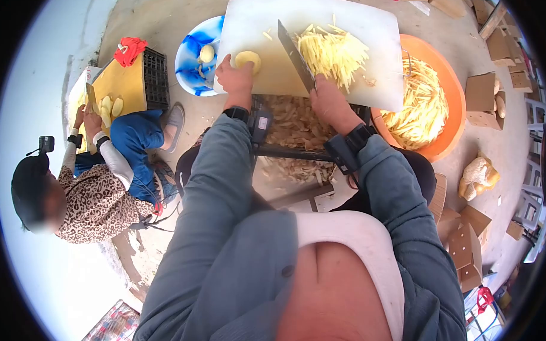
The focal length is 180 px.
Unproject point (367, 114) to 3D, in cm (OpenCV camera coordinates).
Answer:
(26.4, -15.5, 44.9)

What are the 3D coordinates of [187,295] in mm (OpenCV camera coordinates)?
(-83, 122, 133)

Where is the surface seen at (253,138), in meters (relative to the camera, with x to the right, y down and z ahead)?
(-0.037, -0.062, 0.345)

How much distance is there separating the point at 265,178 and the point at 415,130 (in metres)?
0.662

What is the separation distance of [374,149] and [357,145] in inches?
1.27

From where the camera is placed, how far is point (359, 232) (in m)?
0.210

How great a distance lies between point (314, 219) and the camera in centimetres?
24.3

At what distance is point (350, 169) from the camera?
290mm

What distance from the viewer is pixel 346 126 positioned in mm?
296

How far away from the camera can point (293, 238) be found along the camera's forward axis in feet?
0.693

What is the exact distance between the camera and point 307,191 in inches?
30.85

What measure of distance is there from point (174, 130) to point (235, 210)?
681 mm

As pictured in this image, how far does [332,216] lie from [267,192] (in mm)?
588

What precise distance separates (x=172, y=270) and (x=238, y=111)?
0.935 ft

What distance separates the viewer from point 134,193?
0.570 m

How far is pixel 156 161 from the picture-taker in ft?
2.864

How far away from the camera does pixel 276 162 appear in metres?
0.787
